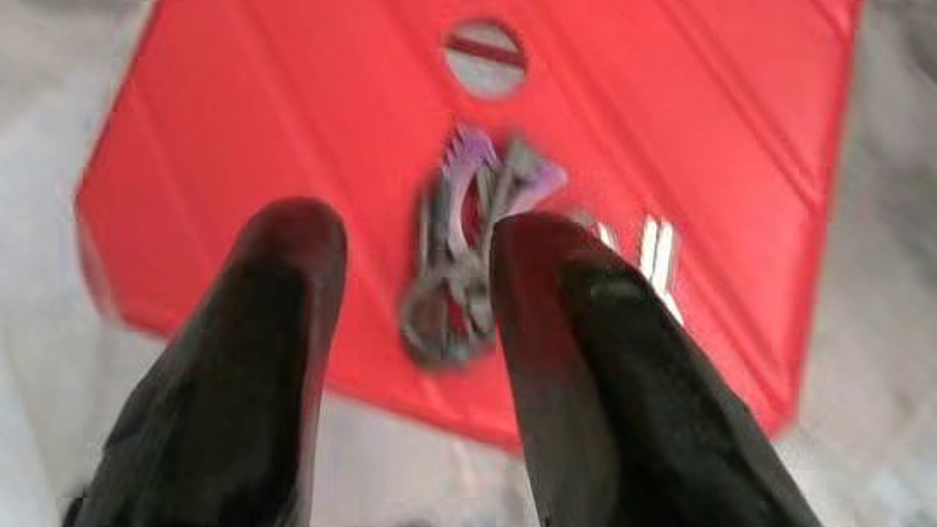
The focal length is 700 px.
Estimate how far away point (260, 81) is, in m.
0.263
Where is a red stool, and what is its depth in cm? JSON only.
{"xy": [526, 73], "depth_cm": 25.9}
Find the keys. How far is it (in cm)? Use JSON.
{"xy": [462, 238], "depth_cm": 23.5}
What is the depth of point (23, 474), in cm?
65.5
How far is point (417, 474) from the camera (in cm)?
63.8
